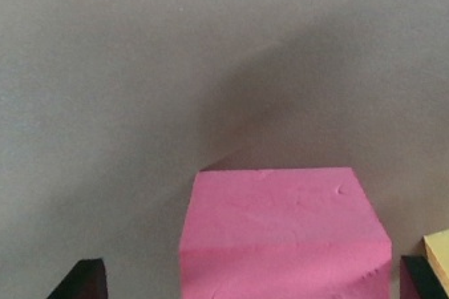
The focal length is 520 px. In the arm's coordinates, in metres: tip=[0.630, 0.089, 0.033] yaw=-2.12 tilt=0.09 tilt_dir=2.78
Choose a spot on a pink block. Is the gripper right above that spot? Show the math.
Pink block: pixel (286, 247)
Where the gripper would land: (253, 267)
Gap right in the image ≈ 0.010 m
Gap up in the image ≈ 0.019 m
Image right, in the arm's axes = (cos(yaw), sin(yaw)) = (cos(-2.12), sin(-2.12)) = (-0.522, -0.853)
Image up, in the arm's axes = (-sin(yaw), cos(yaw)) = (0.853, -0.522)
Move = gap right × image right + gap up × image up = 0.010 × (-0.522, -0.853) + 0.019 × (0.853, -0.522) = (0.011, -0.018) m
New position = tip + move = (0.630, 0.089) + (0.011, -0.018) = (0.641, 0.071) m
Distance to move = √(0.011² + (-0.018)²) = 0.021 m
Lined up (within 0.02 m)? 0.021 ≥ 0.02, so no
